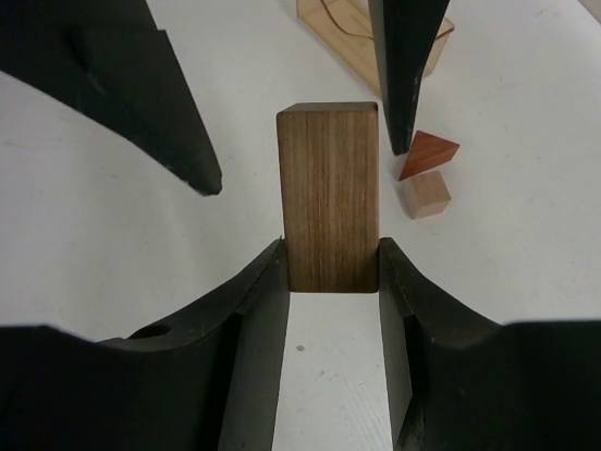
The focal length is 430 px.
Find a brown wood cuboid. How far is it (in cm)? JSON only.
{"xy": [327, 190], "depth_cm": 13.6}
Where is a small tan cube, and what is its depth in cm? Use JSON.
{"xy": [425, 194], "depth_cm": 36.7}
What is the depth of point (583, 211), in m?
0.409
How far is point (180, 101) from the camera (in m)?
0.138
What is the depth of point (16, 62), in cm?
9.3
